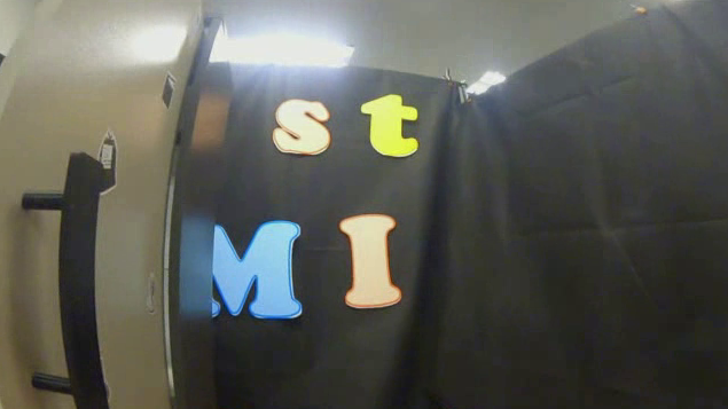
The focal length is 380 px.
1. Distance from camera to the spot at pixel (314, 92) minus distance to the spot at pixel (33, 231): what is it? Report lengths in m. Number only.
0.999
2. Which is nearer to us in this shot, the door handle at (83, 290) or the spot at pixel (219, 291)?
door handle at (83, 290)
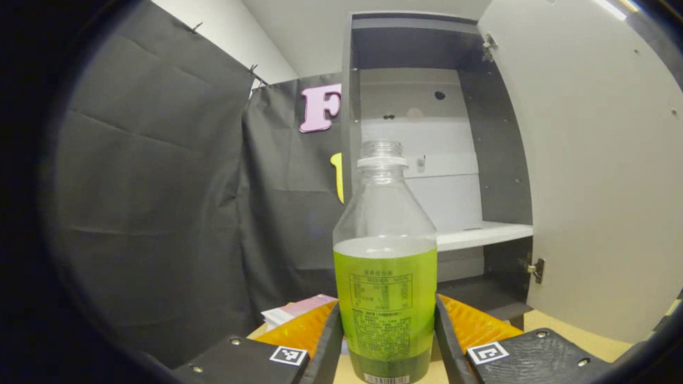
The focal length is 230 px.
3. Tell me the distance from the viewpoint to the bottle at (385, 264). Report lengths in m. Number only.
0.104
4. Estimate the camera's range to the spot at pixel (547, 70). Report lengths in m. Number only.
0.204
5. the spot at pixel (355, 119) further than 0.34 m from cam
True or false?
true
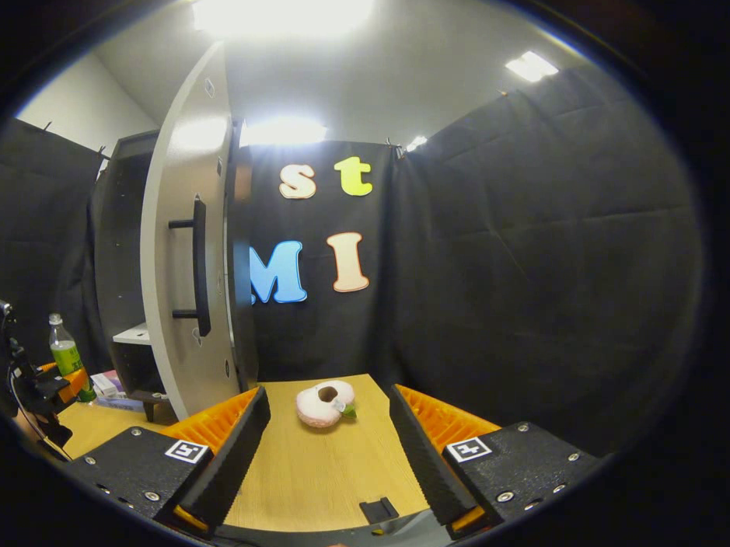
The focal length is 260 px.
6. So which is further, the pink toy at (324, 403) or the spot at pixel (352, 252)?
spot at pixel (352, 252)
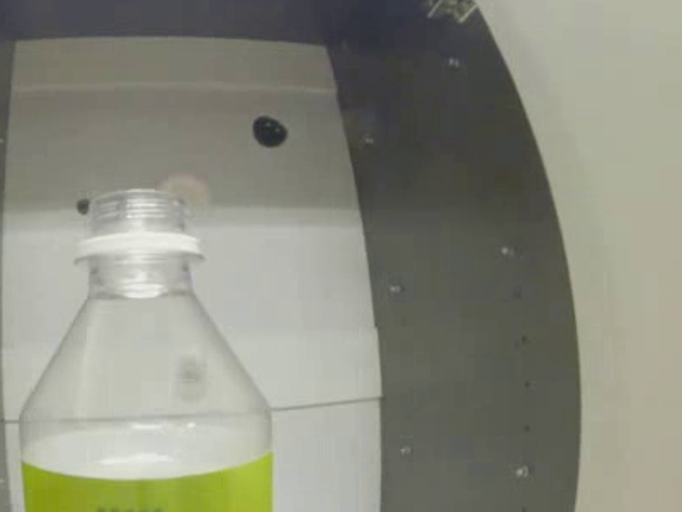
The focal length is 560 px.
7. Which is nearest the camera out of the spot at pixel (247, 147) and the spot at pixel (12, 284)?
spot at pixel (12, 284)
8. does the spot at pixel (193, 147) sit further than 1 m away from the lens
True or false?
false
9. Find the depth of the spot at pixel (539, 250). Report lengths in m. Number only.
0.339
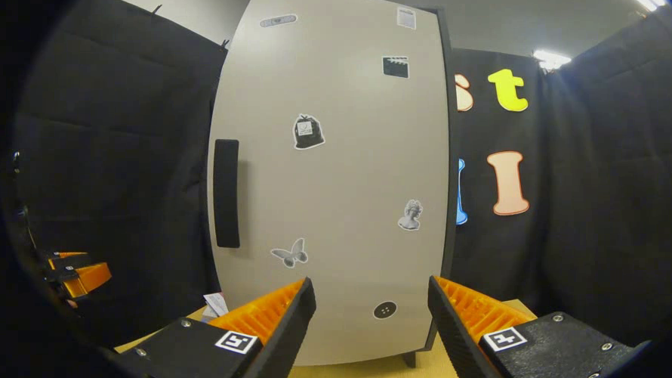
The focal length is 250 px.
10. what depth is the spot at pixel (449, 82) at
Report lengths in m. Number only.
0.308
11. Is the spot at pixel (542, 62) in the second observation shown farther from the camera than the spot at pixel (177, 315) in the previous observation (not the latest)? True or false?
true
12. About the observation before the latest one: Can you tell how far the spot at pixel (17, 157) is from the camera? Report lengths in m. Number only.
0.465
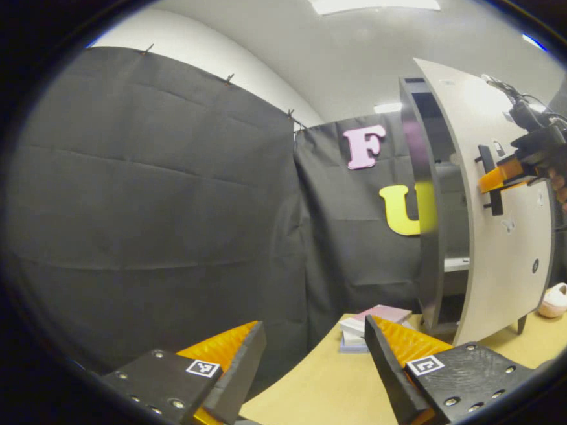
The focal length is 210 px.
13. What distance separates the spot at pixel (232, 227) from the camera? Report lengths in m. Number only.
0.917
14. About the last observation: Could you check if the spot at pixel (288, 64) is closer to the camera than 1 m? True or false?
false
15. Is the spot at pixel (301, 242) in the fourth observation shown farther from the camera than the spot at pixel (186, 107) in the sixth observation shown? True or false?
false
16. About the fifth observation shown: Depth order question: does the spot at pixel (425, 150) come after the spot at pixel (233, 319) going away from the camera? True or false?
true
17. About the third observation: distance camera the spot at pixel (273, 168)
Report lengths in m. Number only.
1.030
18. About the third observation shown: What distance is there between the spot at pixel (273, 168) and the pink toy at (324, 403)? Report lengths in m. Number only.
1.126
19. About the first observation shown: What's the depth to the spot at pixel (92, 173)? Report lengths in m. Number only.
0.132
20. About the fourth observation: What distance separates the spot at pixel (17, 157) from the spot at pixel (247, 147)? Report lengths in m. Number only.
0.243
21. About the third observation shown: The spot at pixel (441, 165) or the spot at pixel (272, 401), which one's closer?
spot at pixel (272, 401)
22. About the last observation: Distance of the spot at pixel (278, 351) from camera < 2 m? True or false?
true
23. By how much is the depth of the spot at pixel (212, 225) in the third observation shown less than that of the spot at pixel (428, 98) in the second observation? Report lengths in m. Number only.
0.313
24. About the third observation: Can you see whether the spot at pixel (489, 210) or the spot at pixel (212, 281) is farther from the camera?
spot at pixel (489, 210)
